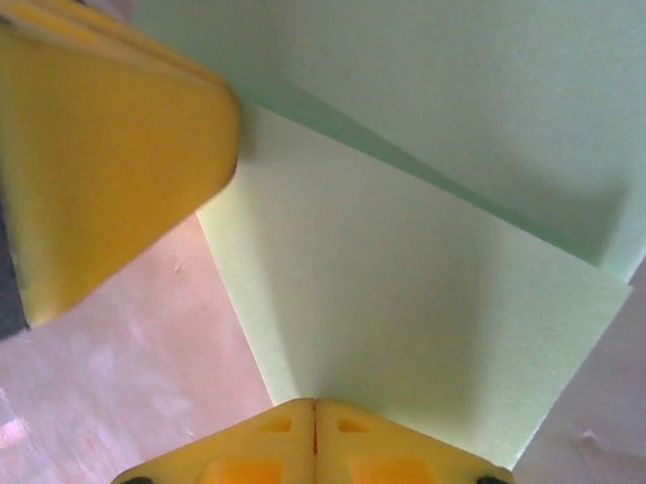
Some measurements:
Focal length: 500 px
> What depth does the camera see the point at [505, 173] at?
~7.1 centimetres.
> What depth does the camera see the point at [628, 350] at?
~6.7 centimetres.
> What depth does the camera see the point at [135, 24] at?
~10.5 centimetres.
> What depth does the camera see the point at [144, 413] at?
~13.7 centimetres.
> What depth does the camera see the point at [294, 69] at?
~8.6 centimetres.
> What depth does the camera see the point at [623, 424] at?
~7.0 centimetres.
